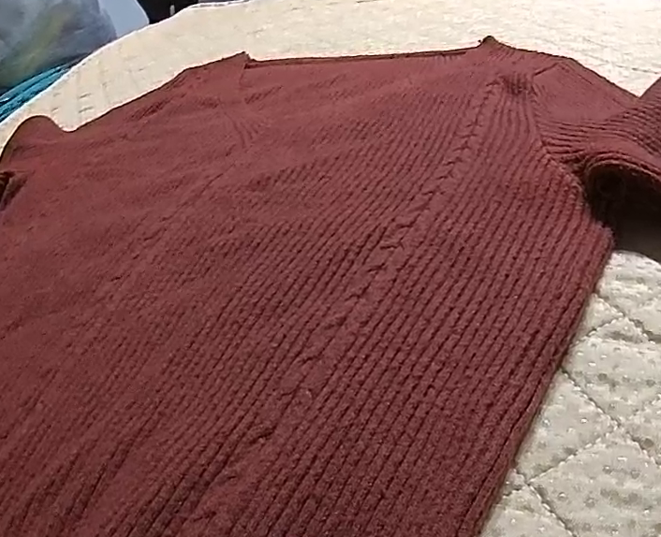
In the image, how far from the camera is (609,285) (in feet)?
0.560

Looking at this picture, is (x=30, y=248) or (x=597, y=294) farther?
(x=30, y=248)

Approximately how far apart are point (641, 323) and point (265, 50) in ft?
1.386

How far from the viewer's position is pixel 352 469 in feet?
0.430

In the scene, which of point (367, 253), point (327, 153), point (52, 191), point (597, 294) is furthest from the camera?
point (52, 191)

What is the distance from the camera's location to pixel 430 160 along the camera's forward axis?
244 millimetres

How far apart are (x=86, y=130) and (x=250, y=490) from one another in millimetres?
354

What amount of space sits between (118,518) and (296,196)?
0.147 m

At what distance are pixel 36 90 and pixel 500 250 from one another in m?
0.750

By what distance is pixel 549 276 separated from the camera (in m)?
0.168

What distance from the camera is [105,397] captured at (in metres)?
0.171

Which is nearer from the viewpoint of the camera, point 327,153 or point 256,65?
point 327,153

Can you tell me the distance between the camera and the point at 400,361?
15.3 cm

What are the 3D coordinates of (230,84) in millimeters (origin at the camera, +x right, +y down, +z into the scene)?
(-74, -132, 393)

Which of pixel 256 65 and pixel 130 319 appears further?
pixel 256 65

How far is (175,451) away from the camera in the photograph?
0.476 ft

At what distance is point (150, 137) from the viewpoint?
349mm

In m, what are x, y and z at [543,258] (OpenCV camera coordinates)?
(0.067, -0.005, 0.175)

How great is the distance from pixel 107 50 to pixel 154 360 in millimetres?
620

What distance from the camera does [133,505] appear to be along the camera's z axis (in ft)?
0.440

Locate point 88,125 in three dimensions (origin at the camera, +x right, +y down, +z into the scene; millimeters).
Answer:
(-189, -118, 413)

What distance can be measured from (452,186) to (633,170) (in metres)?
0.069

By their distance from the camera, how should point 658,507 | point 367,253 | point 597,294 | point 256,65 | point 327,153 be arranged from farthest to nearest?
point 256,65, point 327,153, point 367,253, point 597,294, point 658,507
